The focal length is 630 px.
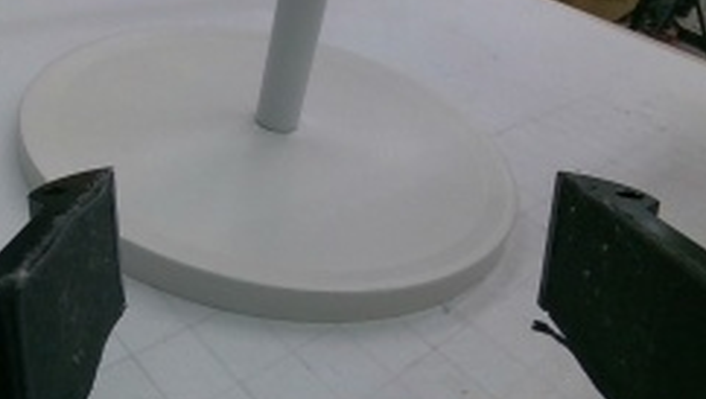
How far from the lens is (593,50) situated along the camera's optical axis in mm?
551

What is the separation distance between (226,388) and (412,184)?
0.123 meters

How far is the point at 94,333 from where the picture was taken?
0.273 feet

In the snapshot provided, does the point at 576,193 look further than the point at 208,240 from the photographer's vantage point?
No

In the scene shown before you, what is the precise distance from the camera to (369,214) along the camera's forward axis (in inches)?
9.15

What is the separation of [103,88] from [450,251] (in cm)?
15.6

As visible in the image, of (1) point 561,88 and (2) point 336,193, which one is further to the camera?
(1) point 561,88

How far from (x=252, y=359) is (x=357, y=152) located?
0.116 meters

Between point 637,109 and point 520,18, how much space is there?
0.573ft

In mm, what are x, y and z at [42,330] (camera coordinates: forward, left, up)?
(67, 35, -15)

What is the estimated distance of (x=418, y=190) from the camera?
0.837 feet

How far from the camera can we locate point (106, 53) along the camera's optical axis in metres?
0.284

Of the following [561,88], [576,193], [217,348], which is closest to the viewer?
[576,193]

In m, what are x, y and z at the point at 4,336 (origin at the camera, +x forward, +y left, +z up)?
(0.062, 0.036, -0.014)

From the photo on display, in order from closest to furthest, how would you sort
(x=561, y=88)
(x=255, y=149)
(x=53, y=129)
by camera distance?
(x=53, y=129) < (x=255, y=149) < (x=561, y=88)

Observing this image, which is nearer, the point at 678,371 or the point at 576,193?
the point at 678,371

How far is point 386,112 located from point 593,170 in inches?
4.59

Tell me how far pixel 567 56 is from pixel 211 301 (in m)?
0.416

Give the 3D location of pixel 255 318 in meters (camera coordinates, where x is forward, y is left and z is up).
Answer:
(0.188, 0.030, -0.036)

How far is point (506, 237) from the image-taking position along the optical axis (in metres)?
0.245

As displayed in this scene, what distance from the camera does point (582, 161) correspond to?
35.1cm

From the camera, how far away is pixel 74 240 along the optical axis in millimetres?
76

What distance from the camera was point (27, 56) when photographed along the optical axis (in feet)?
0.944
